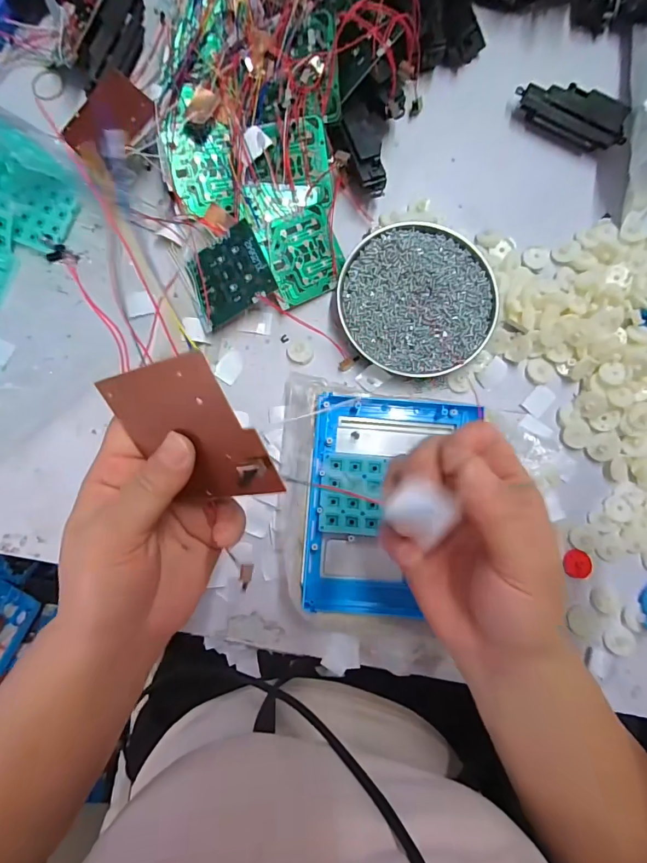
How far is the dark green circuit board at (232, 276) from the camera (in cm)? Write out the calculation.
Opposite edges: (198, 299), (262, 253)
Real size ≈ 6.8 cm
Size in the image = √((262 - 198)² + (299 - 253)²) = 79 px
Focal length ≈ 420 px
Depth = focal length × real size / size in the image = 420 × 6.8 / 79 = 36.2 cm
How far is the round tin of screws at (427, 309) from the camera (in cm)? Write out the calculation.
Opposite edges: (335, 300), (499, 300)
Real size ≈ 14.4 cm
Size in the image = 499 - 335 = 164 px
Depth = focal length × real size / size in the image = 420 × 14.4 / 164 = 36.9 cm
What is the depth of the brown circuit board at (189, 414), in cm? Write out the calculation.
Opposite edges: (95, 383), (284, 490)
Real size ≈ 9.8 cm
Size in the image = √((284 - 95)² + (490 - 383)²) = 217 px
Depth = focal length × real size / size in the image = 420 × 9.8 / 217 = 19.0 cm
